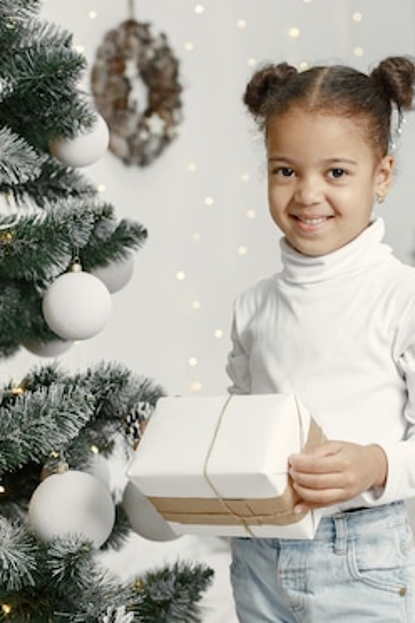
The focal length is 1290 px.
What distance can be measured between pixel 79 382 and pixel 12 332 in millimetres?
141

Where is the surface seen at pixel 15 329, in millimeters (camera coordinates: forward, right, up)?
(1713, -254, -23)

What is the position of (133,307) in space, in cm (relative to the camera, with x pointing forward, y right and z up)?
(275, -16, 1)

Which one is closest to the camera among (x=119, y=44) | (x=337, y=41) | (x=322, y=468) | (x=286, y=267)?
(x=322, y=468)

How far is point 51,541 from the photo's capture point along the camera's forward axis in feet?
5.03

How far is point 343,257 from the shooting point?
149 centimetres

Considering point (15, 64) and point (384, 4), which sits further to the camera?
point (384, 4)

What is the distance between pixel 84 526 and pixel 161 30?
5.06 feet

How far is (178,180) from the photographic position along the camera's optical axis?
287 cm

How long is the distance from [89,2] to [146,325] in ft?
2.22

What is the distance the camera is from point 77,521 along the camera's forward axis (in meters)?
1.54

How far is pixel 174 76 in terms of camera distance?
284 cm

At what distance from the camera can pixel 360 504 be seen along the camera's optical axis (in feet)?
4.63

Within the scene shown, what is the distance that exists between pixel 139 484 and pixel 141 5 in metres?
1.64

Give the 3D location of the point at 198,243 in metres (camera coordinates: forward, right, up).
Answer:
(2.92, -0.02, 0.15)

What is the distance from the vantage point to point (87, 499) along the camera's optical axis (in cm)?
155

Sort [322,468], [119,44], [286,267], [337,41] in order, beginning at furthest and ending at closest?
[337,41]
[119,44]
[286,267]
[322,468]

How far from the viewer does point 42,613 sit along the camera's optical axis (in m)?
1.61

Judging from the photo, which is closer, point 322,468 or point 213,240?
point 322,468

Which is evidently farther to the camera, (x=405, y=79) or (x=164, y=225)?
(x=164, y=225)

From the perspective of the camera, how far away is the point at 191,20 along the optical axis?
2.91 metres

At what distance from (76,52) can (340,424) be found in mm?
584

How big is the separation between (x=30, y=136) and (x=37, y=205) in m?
0.10
